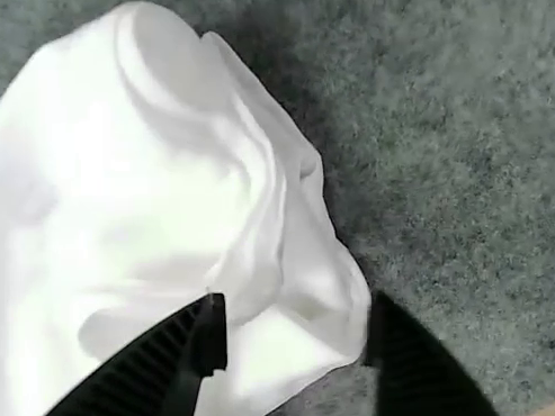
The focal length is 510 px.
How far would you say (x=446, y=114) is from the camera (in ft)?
0.56

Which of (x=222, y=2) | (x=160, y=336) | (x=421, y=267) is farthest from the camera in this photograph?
(x=421, y=267)

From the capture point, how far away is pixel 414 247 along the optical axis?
0.18 meters

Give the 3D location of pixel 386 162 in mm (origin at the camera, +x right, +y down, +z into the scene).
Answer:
(36, -15, 173)

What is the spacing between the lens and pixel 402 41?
16.3cm

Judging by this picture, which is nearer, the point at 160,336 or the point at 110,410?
the point at 110,410

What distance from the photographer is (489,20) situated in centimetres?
16.3

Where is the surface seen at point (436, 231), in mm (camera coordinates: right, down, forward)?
(54, 8, 180)

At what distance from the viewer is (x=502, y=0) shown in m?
0.16

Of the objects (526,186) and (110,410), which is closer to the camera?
(110,410)

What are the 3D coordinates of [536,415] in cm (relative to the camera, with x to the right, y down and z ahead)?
(10.0, 8.0, 20.2)

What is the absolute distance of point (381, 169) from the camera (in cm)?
17.3

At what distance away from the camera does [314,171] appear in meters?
0.16

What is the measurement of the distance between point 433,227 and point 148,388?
119 mm

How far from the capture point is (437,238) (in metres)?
0.18

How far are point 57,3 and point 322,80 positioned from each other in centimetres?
8.5

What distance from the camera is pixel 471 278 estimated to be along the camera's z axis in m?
0.19

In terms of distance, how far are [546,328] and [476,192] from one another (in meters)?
0.06

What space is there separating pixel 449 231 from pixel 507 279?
2.8 cm

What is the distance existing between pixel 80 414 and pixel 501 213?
5.83 inches

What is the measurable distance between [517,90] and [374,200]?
5.5cm

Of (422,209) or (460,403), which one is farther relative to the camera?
(422,209)

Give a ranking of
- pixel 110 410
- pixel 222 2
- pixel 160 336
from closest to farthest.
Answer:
pixel 110 410, pixel 160 336, pixel 222 2
